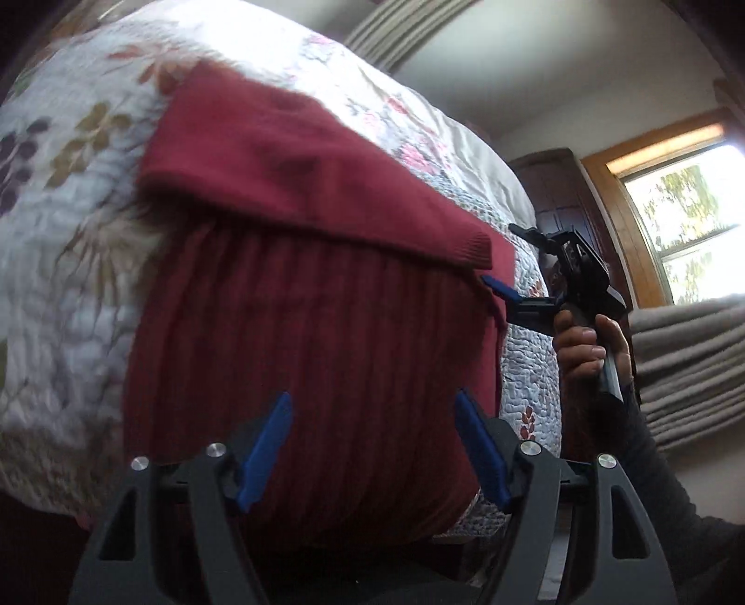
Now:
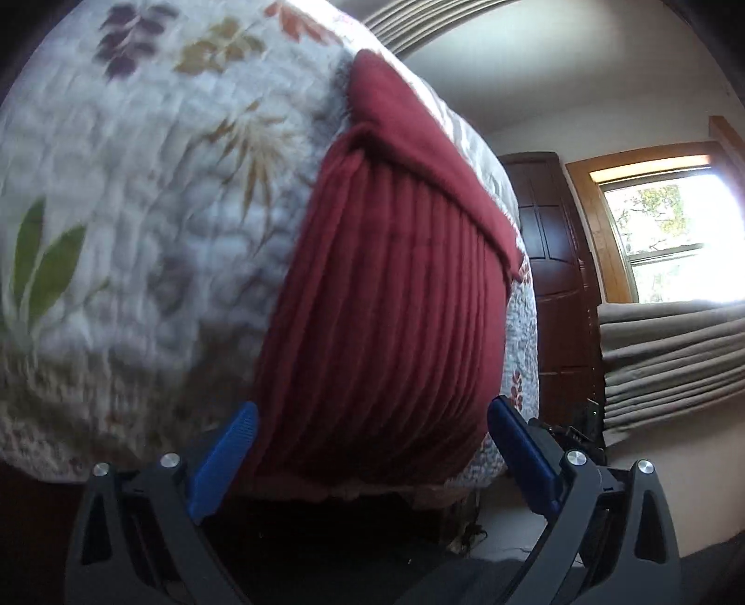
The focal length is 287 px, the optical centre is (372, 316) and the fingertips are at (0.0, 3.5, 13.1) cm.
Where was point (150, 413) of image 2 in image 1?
[77, 473]
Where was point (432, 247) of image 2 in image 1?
[308, 301]
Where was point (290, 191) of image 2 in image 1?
[139, 283]
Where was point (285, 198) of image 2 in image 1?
[134, 292]
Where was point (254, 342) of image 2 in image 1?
[120, 432]
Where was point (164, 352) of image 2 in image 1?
[68, 435]
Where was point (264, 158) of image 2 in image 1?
[111, 256]
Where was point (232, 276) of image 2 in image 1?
[92, 377]
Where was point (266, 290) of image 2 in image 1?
[121, 388]
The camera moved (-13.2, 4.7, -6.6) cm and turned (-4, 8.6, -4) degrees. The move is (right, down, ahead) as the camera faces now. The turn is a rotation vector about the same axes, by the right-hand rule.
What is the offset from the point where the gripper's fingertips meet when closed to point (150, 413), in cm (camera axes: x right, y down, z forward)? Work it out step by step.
Same point in image 1: (77, 473)
Lens distortion: too large to triangulate
Depth by eye ~ 13.7 cm
Right of the camera ~ -14.5 cm
Down from the camera ~ 6.3 cm
From the fingertips = (right, down, depth) - fingertips = (-14.5, 6.3, 13.7) - (0.0, 3.5, 13.1) = (-14.5, 2.8, 0.6) cm
Is that point where the fingertips would close? no
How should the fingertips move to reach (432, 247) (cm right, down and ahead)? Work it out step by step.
Same point in image 1: (308, 301)
Lens distortion: small
Without the rotation = (308, 301) rotated by (4, -8.6, 4) degrees = (262, 273)
Shift in x = 262 - 432 = -170 px
Pixels from centre = 262 - 372 = -110 px
Depth = (focal length * move right - pixels from centre * move ahead) / shift = (287 * (-13.2) - (-110) * (-6.6)) / (-170) = (-3788.4 - 726) / (-170) = -4514.4 / (-170) = 26.6 cm
Right of the camera ~ 5.8 cm
Down from the camera ~ -6.7 cm
From the fingertips = (right, down, depth) - fingertips = (5.8, -6.7, 26.6) - (0.0, 3.5, 13.1) = (5.8, -10.2, 13.5) cm
Is that point where the fingertips would close? no
